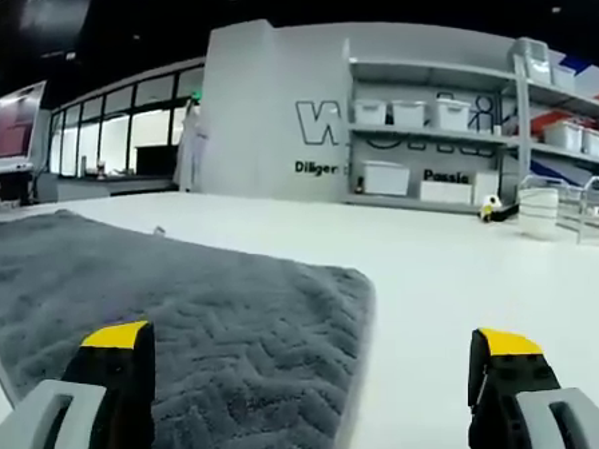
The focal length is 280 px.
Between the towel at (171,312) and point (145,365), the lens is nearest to point (145,365).
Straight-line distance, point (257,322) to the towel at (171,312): 7 centimetres.
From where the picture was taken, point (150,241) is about 40 centimetres away.
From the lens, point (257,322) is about 20 centimetres away.
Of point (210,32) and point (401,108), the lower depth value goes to point (401,108).
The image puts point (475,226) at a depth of 73 centimetres.
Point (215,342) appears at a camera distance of 17 centimetres.
